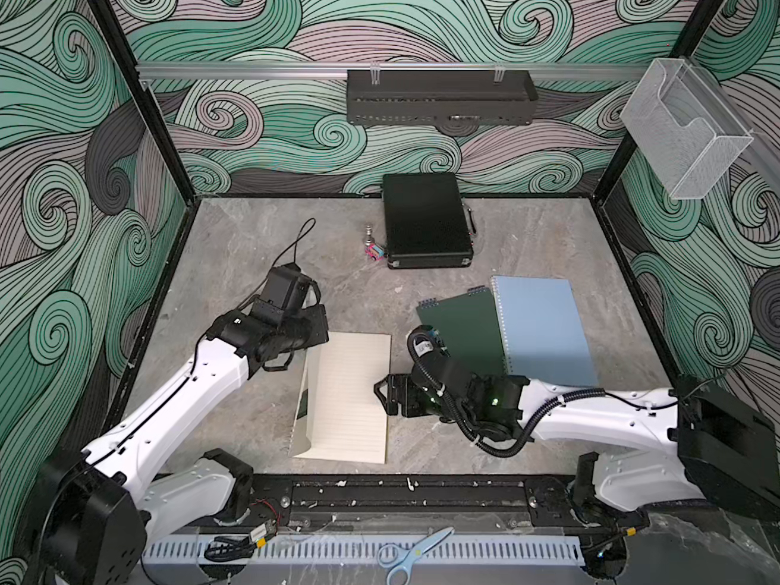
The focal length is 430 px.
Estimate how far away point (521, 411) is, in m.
0.557
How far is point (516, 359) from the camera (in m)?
0.910
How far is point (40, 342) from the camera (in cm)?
73.4
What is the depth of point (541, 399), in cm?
55.7
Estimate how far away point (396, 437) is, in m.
0.820
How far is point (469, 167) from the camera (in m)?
1.211
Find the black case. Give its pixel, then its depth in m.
(424, 215), 1.118 m
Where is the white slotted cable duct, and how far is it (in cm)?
(557, 547), 71.0 cm
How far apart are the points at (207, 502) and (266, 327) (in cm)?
25.6
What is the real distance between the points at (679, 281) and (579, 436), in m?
0.634
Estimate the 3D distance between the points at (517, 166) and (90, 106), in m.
1.031
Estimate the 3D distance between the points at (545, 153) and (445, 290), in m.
0.476
